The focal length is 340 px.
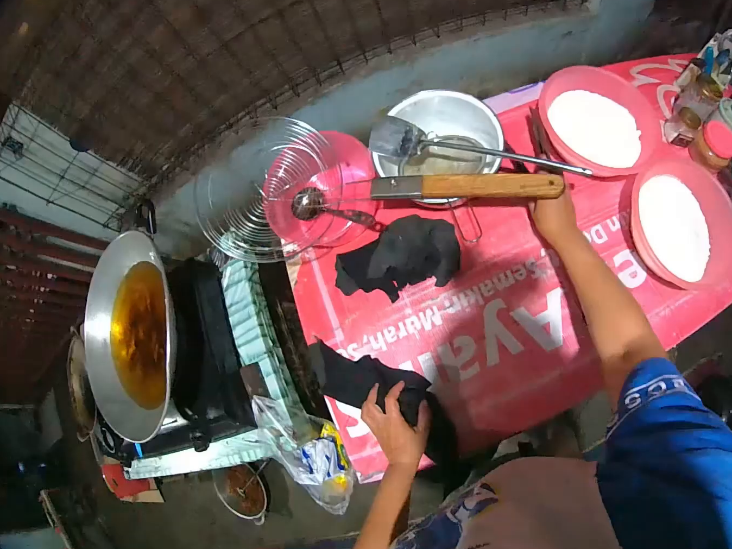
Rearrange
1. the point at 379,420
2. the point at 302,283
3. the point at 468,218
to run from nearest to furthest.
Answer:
the point at 379,420
the point at 468,218
the point at 302,283

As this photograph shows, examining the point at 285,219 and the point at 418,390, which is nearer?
the point at 418,390

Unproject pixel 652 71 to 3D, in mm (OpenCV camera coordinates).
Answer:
(656, -510, 469)

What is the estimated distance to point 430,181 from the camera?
0.470 metres

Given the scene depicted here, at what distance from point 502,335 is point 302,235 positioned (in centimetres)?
42.1

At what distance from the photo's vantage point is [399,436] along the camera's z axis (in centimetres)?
45.9

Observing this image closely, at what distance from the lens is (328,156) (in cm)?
56.0

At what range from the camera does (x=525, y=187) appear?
16.35 inches

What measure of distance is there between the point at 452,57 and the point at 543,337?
3.414ft

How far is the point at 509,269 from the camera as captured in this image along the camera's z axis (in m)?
0.520

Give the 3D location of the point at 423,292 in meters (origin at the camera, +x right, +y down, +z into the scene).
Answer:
(0.098, 0.031, 0.562)

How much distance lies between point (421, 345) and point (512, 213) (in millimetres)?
279

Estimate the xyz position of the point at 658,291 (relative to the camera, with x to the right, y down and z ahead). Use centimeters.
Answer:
(49.7, 3.1, 41.2)

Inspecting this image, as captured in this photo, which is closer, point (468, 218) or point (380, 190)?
point (380, 190)

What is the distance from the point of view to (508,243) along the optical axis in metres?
0.530

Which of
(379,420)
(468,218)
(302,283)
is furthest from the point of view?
(302,283)

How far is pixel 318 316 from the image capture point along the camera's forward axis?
611 mm

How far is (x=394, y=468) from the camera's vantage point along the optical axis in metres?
0.442

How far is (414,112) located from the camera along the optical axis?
1.937 ft

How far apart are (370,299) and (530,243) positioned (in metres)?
0.295

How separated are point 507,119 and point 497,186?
9.23 inches

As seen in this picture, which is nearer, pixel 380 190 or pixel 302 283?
pixel 380 190

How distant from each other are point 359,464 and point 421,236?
41.2 centimetres
